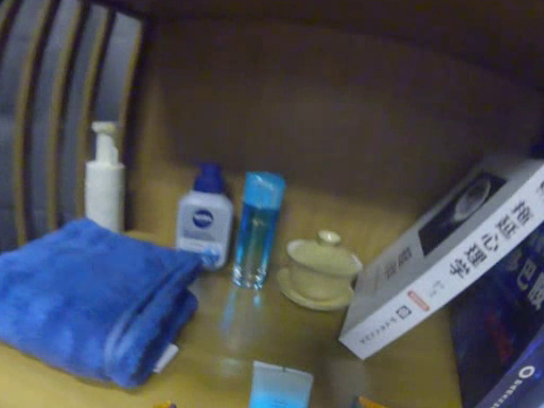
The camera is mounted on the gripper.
Question: How far from the camera would you say the surface at (104, 112) is? A rough figure will do.
Answer: 37 centimetres.

Question: What distance is the surface at (314, 43) from the camera at? A rough figure will do.
Answer: 37 centimetres.

Question: I want to know how far the surface at (164, 357) is from the camera. A rough figure will do.
Answer: 23 centimetres.

Question: Which is closer to the camera if you compare the surface at (188, 383) and the surface at (268, 314)?
Answer: The surface at (188, 383).

Question: Tell me how far into the scene the surface at (156, 33) sits, measured from the camera. A rough figure will do.
Answer: 39 centimetres.

Question: Give me the depth of the surface at (58, 349). A rough figure will do.
Answer: 17 centimetres.

